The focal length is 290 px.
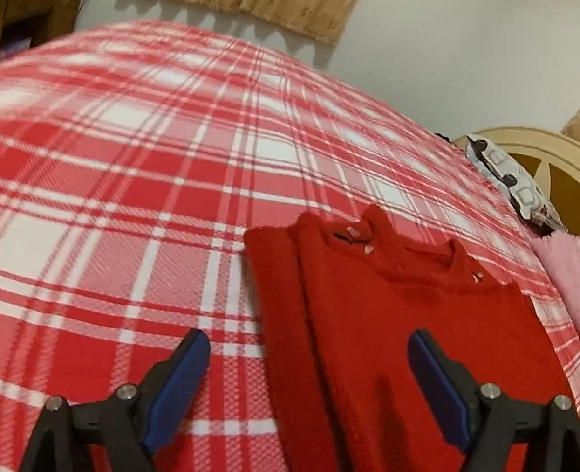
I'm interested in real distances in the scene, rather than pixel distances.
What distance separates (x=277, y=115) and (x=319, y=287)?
309 mm

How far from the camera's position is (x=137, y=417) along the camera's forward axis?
2.40 inches

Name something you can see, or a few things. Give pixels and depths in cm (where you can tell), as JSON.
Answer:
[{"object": "patterned pillow", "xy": [510, 180], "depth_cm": 91.5}, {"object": "red-and-white plaid bedspread", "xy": [105, 199], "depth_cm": 16.2}, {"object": "red knitted sweater", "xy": [407, 325], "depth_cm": 17.8}, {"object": "wooden desk", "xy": [12, 26]}]

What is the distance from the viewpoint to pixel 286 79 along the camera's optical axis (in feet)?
1.881

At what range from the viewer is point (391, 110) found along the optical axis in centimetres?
105.7

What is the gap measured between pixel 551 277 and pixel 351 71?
5.805 ft

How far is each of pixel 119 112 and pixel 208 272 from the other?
20.5 cm

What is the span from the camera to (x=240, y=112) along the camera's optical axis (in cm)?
33.8

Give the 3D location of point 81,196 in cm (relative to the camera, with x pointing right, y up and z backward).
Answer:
(-14.0, 2.9, -15.3)

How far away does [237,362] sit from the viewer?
13.1 cm

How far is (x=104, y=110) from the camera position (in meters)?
0.223

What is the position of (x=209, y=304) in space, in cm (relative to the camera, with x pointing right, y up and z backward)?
(-4.4, -3.6, -14.8)

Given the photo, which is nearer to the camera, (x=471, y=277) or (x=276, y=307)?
(x=276, y=307)

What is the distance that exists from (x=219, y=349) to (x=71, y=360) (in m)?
0.076

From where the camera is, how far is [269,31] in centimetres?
152.4

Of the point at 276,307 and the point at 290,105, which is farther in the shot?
the point at 290,105

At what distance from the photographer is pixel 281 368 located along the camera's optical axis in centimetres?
12.3

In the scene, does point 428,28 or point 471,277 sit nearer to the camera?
point 471,277
